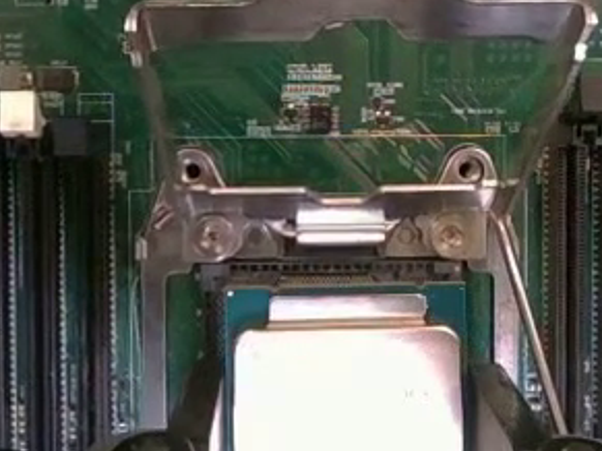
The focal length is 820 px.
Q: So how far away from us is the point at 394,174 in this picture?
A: About 16.6 cm from the camera.
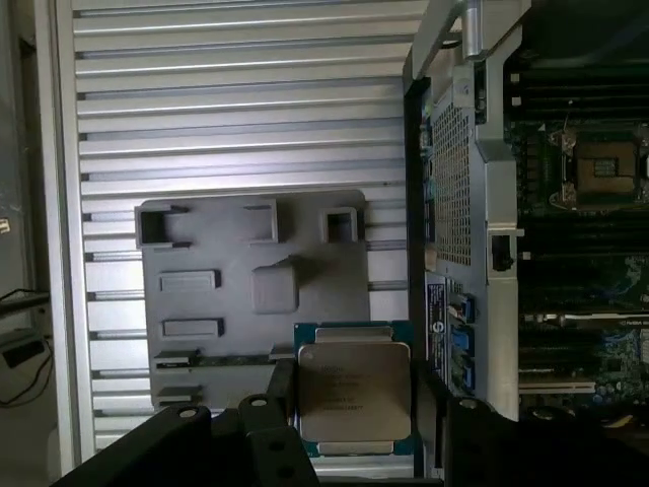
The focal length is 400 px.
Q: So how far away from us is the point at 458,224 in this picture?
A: About 26.2 cm from the camera.
